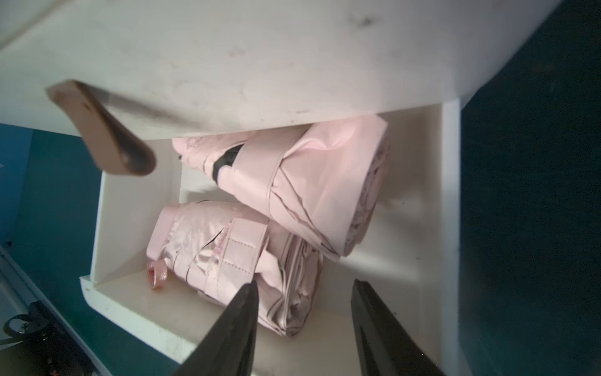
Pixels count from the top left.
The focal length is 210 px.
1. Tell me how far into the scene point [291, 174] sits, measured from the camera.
about 4.1 in
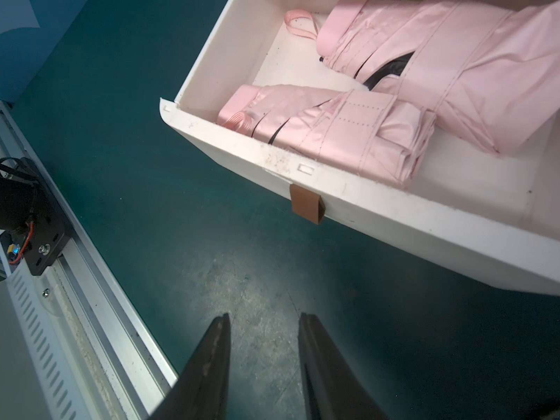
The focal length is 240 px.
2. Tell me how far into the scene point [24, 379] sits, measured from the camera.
about 10.0 in
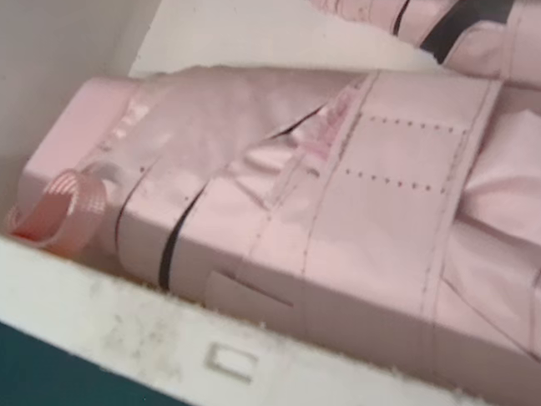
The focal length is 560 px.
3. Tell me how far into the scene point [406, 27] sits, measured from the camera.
about 4.7 in
